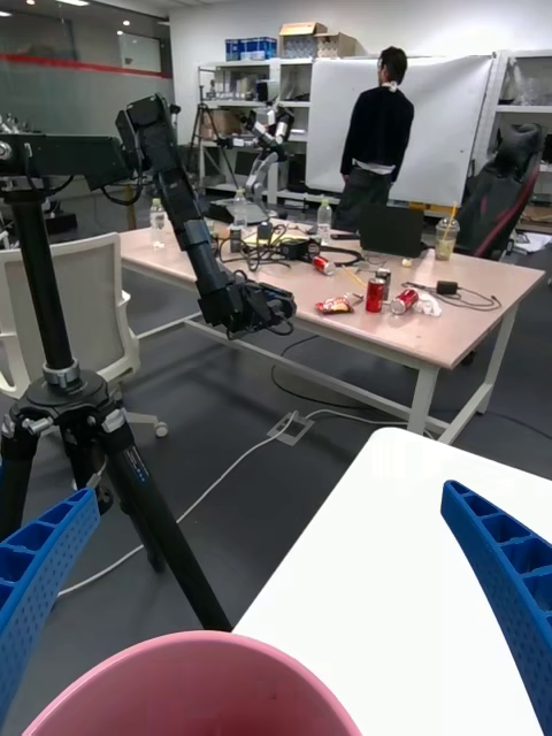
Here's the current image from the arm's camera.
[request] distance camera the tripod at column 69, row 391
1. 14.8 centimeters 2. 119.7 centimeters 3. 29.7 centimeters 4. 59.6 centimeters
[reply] 4. 59.6 centimeters
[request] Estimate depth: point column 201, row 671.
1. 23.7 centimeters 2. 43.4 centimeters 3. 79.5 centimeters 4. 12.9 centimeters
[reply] 1. 23.7 centimeters
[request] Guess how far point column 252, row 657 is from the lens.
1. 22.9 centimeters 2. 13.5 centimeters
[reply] 1. 22.9 centimeters
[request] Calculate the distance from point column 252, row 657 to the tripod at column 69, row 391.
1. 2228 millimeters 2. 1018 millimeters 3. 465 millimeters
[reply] 3. 465 millimeters
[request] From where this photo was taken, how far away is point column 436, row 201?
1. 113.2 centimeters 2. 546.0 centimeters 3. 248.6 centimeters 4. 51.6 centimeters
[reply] 2. 546.0 centimeters
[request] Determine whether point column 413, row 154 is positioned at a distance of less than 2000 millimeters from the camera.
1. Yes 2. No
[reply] 2. No
